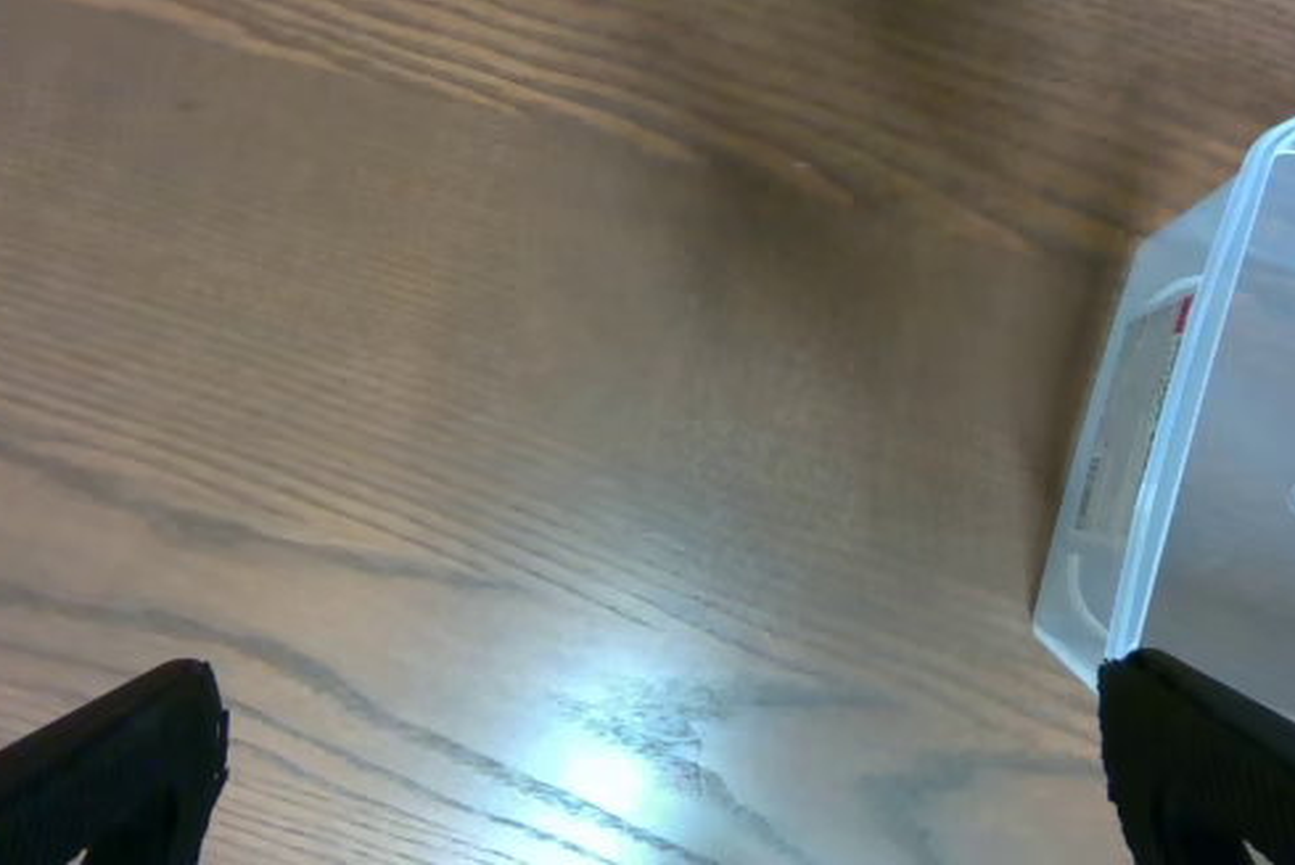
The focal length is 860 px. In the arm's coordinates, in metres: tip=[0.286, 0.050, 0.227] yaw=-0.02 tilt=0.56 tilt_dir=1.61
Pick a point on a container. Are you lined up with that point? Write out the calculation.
Container: pixel (1293, 530)
Spot straight below the gripper: (711, 539)
Offset right in the picture: about 0.220 m
Offset up in the picture: about 0.005 m
Picture right, in the arm's axes = (cos(yaw), sin(yaw)) = (cos(-0.02), sin(-0.02)) = (1.000, -0.020)
Picture up, in the arm's axes = (-sin(yaw), cos(yaw)) = (0.020, 1.000)
Move = offset right * picture right + offset up * picture up = 0.220 * (1.000, -0.020) + 0.005 * (0.020, 1.000) = (0.220, 0.001) m
New position = tip + move = (0.286, 0.050) + (0.220, 0.001) = (0.506, 0.051) m
Length of the move = sqrt(0.220^2 + 0.001^2) = 0.220 m
Lined up (within 0.02 m)? 0.220 >= 0.02, so no
